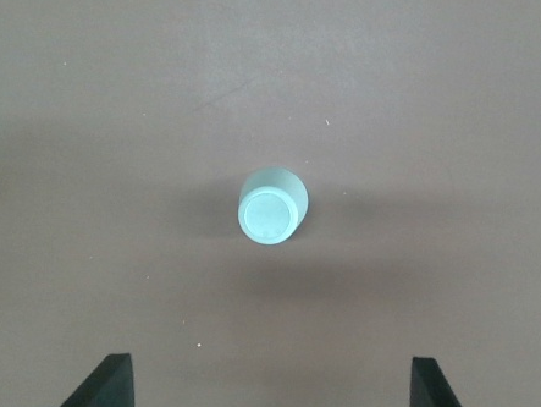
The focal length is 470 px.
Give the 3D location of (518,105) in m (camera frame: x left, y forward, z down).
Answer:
(-0.268, 0.487, -0.106)

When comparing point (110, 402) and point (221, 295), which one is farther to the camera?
point (221, 295)

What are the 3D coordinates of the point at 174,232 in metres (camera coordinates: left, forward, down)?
(0.108, 0.544, 0.033)

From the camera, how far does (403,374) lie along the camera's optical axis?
55.5 centimetres

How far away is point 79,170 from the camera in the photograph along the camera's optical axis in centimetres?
53.8

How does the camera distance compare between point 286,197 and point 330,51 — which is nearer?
point 286,197

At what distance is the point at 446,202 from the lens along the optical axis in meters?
0.513

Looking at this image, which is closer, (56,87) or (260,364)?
(56,87)

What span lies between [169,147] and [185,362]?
255mm

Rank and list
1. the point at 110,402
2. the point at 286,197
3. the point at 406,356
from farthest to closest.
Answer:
1. the point at 406,356
2. the point at 286,197
3. the point at 110,402

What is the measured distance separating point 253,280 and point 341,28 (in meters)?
0.293

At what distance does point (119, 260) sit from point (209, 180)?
142mm

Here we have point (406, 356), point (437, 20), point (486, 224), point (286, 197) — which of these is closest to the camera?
point (286, 197)

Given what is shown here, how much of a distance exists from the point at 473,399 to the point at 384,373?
11.5cm

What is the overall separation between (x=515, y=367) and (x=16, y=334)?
59.5cm

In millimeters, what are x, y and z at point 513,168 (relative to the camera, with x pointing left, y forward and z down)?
(-268, 500, -39)

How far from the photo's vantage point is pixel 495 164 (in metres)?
0.501

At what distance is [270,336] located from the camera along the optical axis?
558 millimetres

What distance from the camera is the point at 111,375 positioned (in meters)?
0.139

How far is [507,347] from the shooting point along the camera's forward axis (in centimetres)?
53.9

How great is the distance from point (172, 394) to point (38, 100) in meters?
0.370

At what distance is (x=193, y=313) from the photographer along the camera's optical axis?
0.560 metres

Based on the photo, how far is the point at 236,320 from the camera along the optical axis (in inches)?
21.96
